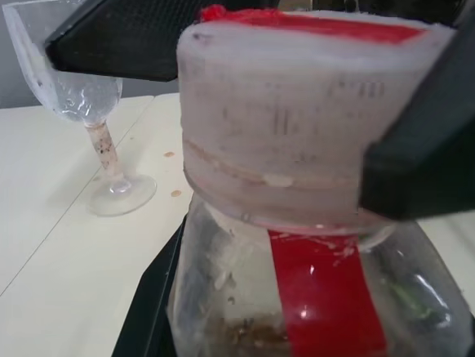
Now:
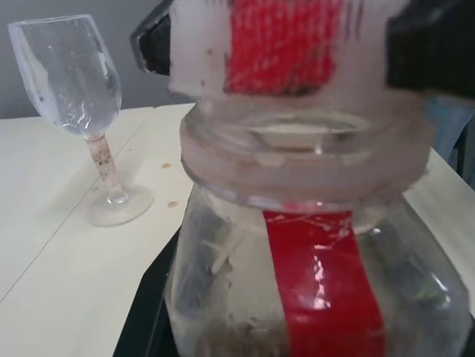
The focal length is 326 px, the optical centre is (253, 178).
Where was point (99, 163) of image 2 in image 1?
[101, 152]
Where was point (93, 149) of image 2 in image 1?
[94, 137]
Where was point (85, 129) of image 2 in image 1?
[85, 116]
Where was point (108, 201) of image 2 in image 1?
[111, 190]
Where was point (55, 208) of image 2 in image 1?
[57, 198]
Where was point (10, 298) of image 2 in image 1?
[12, 289]
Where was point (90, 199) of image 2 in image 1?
[92, 189]
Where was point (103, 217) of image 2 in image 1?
[105, 207]
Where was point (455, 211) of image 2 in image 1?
hidden
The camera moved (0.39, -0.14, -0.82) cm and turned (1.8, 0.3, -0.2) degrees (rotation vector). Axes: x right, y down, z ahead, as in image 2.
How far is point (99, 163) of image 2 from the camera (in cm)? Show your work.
Match in image 1: (101, 152)
Lens distortion: small
With the camera's turn undone = (101, 152) rotated by (-1.8, -0.3, 0.2) degrees = (99, 162)
Shift in y = 162 − 163 = -1 px, too small to triangulate
Estimated depth ≈ 31.8 cm
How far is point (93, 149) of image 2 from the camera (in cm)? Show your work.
Match in image 1: (94, 137)
Lens distortion: small
With the camera's turn undone = (94, 137) rotated by (-1.8, -0.3, 0.2) degrees = (93, 147)
Shift in y = 147 − 149 = -2 px, too small to triangulate
Estimated depth ≈ 30.4 cm
